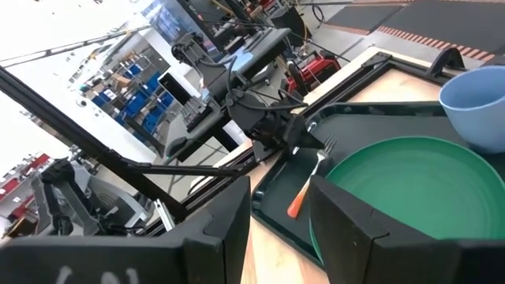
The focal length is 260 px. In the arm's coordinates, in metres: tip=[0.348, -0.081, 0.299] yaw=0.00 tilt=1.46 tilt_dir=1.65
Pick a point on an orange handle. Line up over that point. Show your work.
Orange handle: pixel (293, 209)
Where the gripper would land: below the image
Offset right in the image ≈ -0.121 m
Offset up in the image ≈ 0.304 m
Image right, in the arm's axes = (cos(yaw), sin(yaw)) = (cos(0.00), sin(0.00)) = (1.000, 0.000)
Image up, in the arm's axes = (-sin(yaw), cos(yaw)) = (0.000, 1.000)
Move = offset right * image right + offset up * image up = -0.121 * (1.000, 0.000) + 0.304 * (0.000, 1.000) = (-0.121, 0.304) m
New position = tip + move = (0.348, -0.081) + (-0.121, 0.304) = (0.227, 0.223) m
Distance to move = sqrt((-0.121)^2 + 0.304^2) = 0.327 m
Lined up before the move (within 0.02 m)? 0.327 >= 0.02, so no
